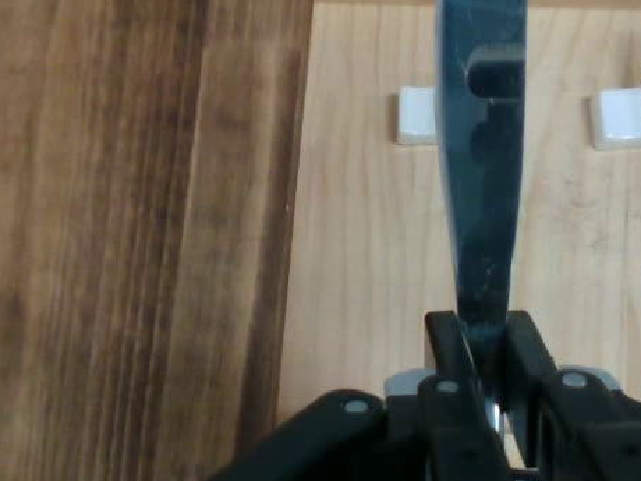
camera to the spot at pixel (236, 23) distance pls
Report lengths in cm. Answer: 42.0 cm.
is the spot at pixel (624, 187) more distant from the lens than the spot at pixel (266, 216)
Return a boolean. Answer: True
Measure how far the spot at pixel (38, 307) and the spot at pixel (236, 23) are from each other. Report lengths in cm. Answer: 16.6 cm.
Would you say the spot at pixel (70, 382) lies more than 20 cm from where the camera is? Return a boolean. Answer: True
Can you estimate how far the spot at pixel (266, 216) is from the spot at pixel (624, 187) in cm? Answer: 22.1 cm.
